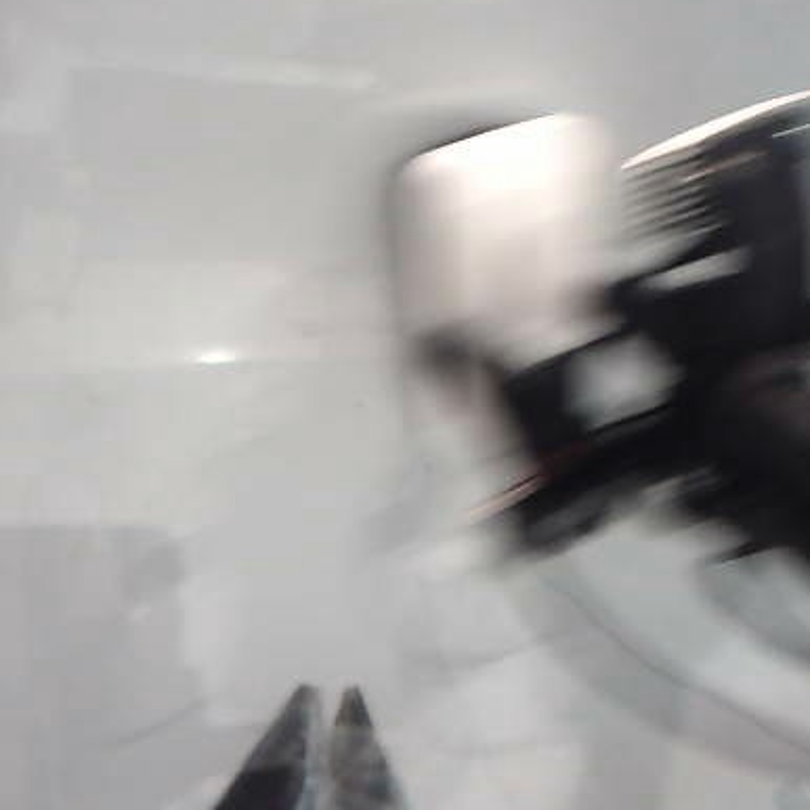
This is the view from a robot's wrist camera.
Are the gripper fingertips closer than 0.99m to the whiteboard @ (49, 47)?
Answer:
Yes
